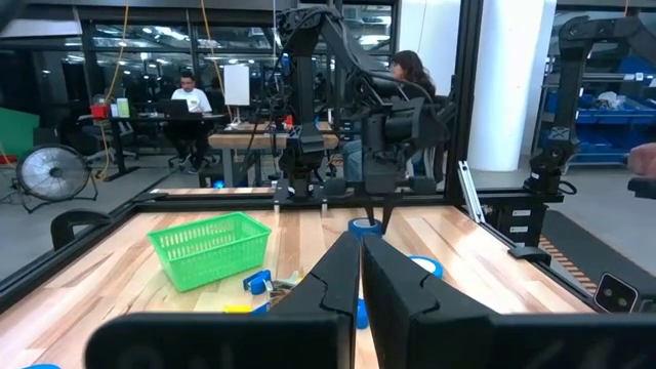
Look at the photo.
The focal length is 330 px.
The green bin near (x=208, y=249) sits 0.376 m from the gripper's fingertips.
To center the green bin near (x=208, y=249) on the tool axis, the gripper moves 0.172 m left and 0.171 m down.
